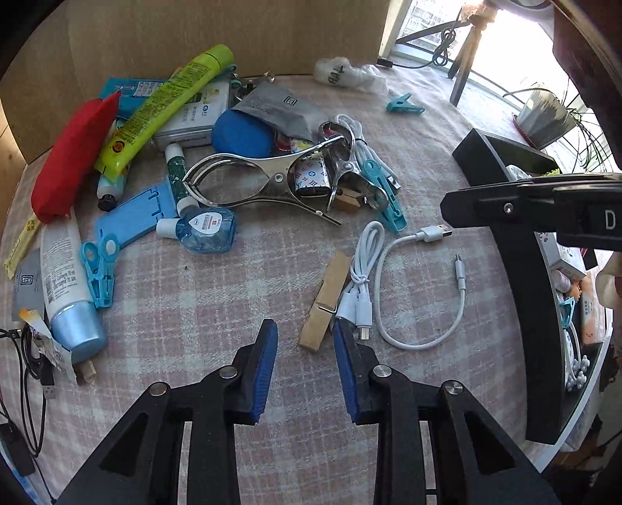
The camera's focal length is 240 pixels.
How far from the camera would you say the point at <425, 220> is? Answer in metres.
The depth of the point at <425, 220> is 0.178 m.

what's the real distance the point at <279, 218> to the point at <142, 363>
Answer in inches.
The point at <142, 363> lies at a distance from the point at <279, 218> of about 5.4 in.

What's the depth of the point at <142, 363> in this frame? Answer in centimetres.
The point at <142, 363> has a depth from the camera of 11.9 cm.

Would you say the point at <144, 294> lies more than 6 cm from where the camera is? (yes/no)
yes

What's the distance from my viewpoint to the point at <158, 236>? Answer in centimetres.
Along the camera's viewing axis, the point at <158, 236> is 14.6 cm out.

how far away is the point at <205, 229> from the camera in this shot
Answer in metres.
The z-distance from the camera to the point at <205, 229> is 0.133 m.

